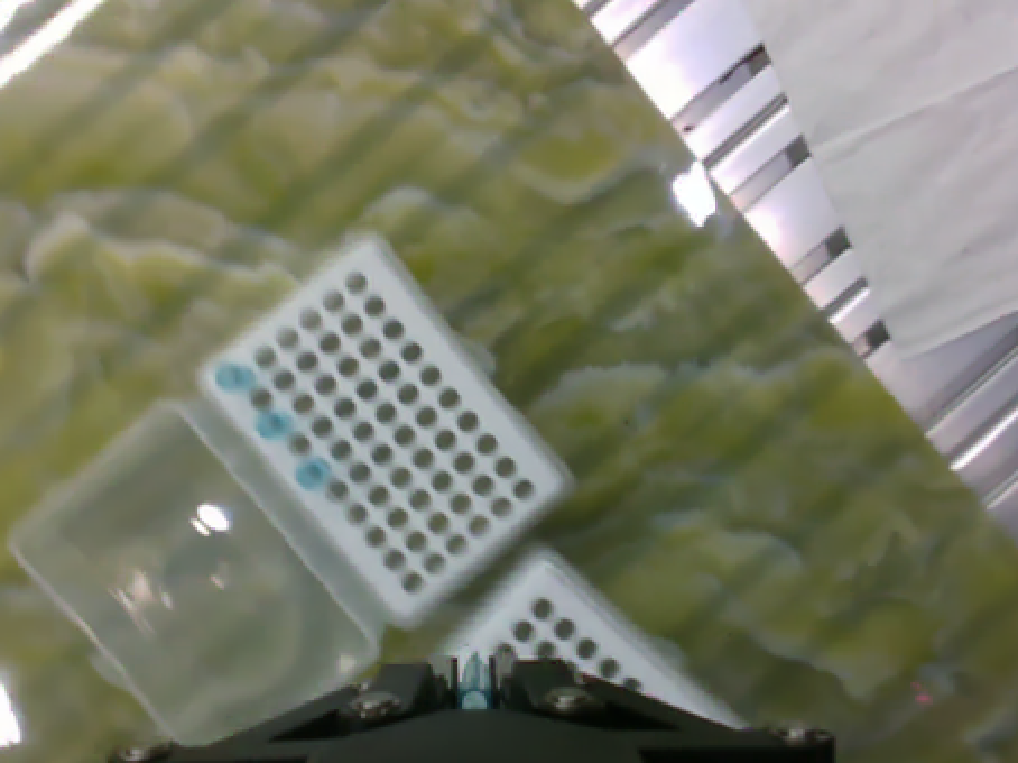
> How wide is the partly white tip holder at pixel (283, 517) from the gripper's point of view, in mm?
My estimate is 118 millimeters.
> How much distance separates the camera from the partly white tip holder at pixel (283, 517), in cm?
That's 36.1 centimeters.
